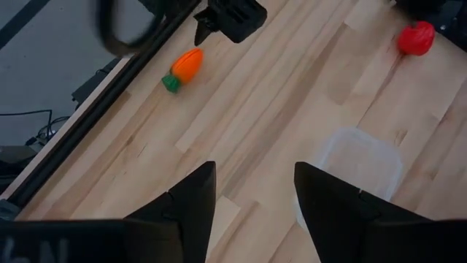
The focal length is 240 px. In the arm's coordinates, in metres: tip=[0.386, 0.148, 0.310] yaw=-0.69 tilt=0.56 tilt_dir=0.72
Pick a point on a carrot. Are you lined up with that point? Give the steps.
Carrot: pixel (187, 66)
Going straight down, the gripper lands at: (223, 180)
Gap right in the picture ≈ -0.066 m
Gap up in the picture ≈ 0.190 m
Picture right, in the arm's axes = (cos(yaw), sin(yaw)) = (cos(-0.69), sin(-0.69)) = (0.771, -0.637)
Picture up, in the arm's axes = (-sin(yaw), cos(yaw)) = (0.637, 0.771)
Move = gap right × picture right + gap up × picture up = -0.066 × (0.771, -0.637) + 0.190 × (0.637, 0.771) = (0.070, 0.189) m
Goal = tip + move = (0.386, 0.148) + (0.070, 0.189) = (0.456, 0.337) m
Length of the move = √(0.070² + 0.189²) = 0.202 m
Lined up (within 0.02 m)? 0.202 ≥ 0.02, so no
